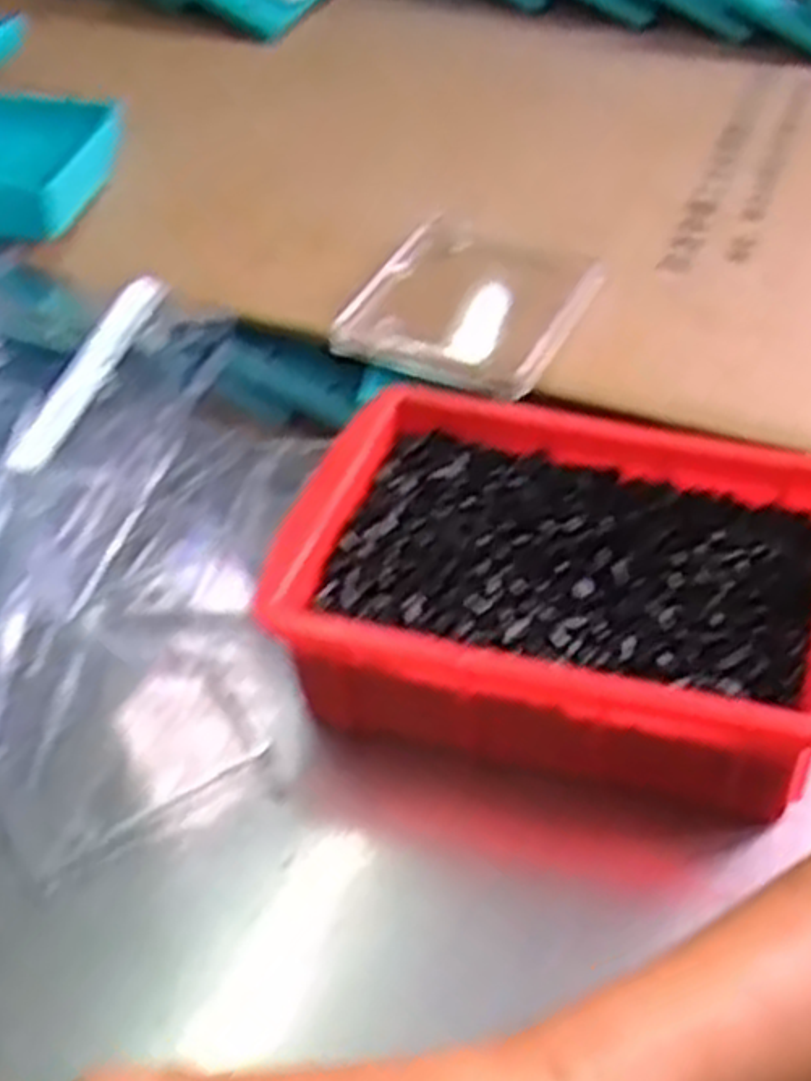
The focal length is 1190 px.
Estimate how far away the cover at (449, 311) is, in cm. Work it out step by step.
Edge pixels: (330, 347), (602, 273)
Actual span ≈ 12.2 cm
Span in pixels = √((602 − 330)² + (347 − 273)²) = 282 px
Depth = focal length × actual span ÷ span in pixels = 1190 × 12.2 ÷ 282 = 51.5 cm
